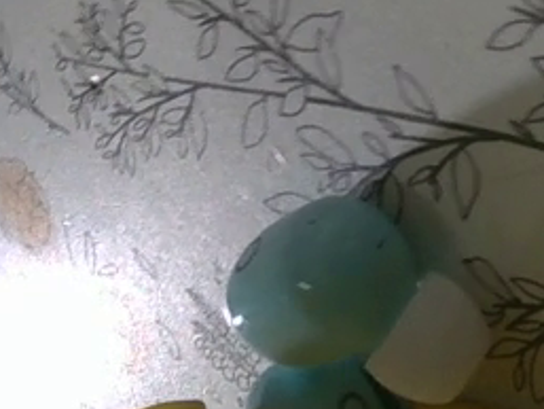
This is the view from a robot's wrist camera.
The spot at (297,172) lies at roughly 9.3 cm from the camera.
When the spot at (49,73) and the pale blue earbuds located at (320,274) are compared by camera distance, the farther is the spot at (49,73).
Looking at the spot at (204,219) and the spot at (496,293), what sits nearer the lens is the spot at (496,293).
